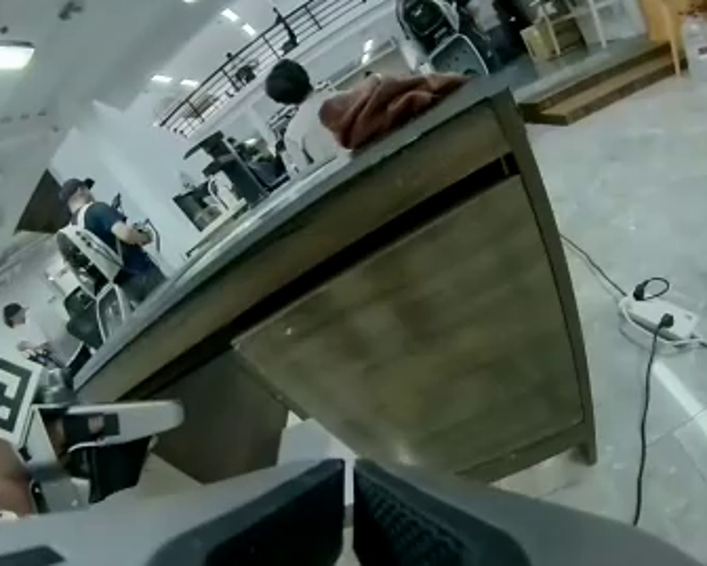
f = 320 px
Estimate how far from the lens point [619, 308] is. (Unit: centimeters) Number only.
76.8
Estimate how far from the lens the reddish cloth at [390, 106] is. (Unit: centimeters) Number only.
29.2
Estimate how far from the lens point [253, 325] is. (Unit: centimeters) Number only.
36.4
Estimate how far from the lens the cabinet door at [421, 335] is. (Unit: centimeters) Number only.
36.5
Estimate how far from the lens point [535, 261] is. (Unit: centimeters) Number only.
32.2
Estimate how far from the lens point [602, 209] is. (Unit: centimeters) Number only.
116.5
